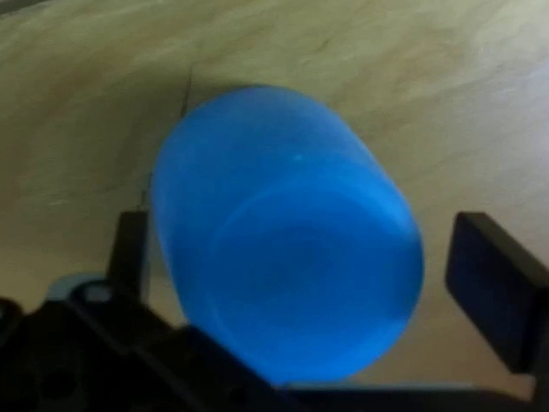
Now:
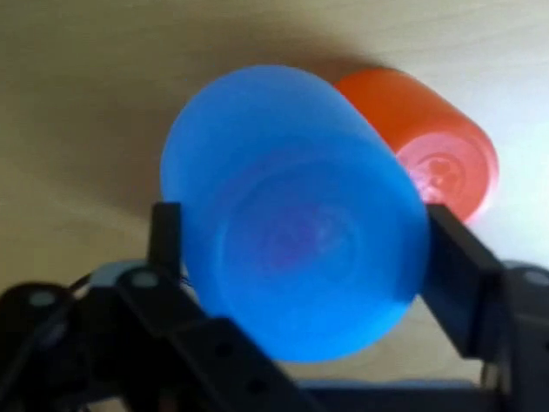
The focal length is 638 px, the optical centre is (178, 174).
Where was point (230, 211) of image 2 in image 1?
moved
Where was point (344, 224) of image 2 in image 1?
moved
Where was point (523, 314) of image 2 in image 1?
on the gripper
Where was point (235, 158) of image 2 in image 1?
moved
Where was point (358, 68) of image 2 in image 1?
out of view
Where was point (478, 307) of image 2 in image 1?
on the gripper
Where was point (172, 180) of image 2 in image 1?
moved
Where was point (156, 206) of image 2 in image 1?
on the gripper
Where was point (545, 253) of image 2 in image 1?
out of view
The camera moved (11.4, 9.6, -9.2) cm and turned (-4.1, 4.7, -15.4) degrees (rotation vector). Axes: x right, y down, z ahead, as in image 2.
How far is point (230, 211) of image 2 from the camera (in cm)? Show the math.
Match in image 1: it moved, so can't triangulate
Estimated depth ≈ 14.9 cm
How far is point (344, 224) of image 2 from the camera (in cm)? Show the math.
Match in image 1: it moved, so can't triangulate
Estimated depth ≈ 15.0 cm
